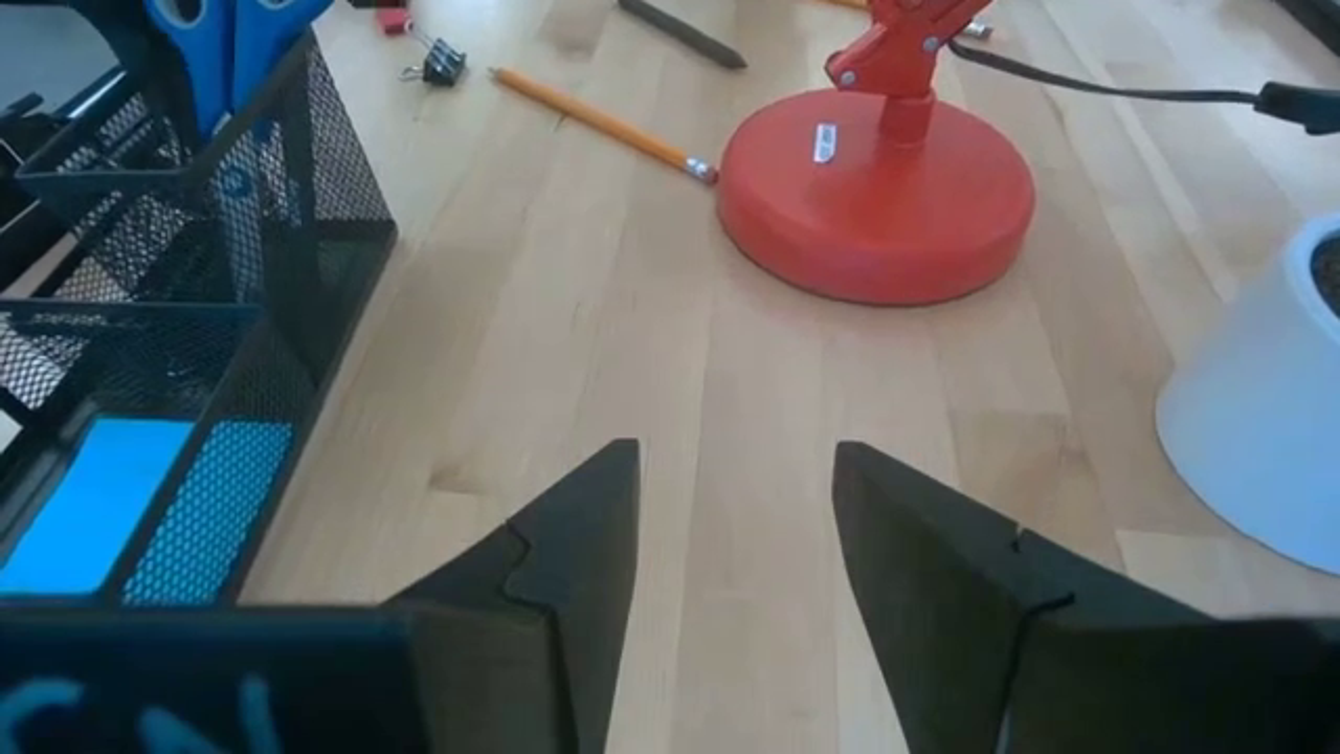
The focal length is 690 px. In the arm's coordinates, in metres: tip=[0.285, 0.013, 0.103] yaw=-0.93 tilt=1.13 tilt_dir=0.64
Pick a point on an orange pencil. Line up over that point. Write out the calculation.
Orange pencil: at (570, 105)
Going straight down, the gripper lands at: (713, 724)
Offset right in the image ≈ -0.070 m
Offset up in the image ≈ 0.329 m
Image right, in the arm's axes = (cos(yaw), sin(yaw)) = (cos(-0.93), sin(-0.93)) = (0.598, -0.802)
Image up, in the arm's axes = (-sin(yaw), cos(yaw)) = (0.802, 0.598)
Move = offset right * image right + offset up * image up = -0.070 * (0.598, -0.802) + 0.329 * (0.802, 0.598) = (0.222, 0.253) m
New position = tip + move = (0.285, 0.013) + (0.222, 0.253) = (0.507, 0.266) m
Length of the move = sqrt(0.222^2 + 0.253^2) = 0.337 m
Already lined up (within 0.02 m)? 0.337 >= 0.02, so no
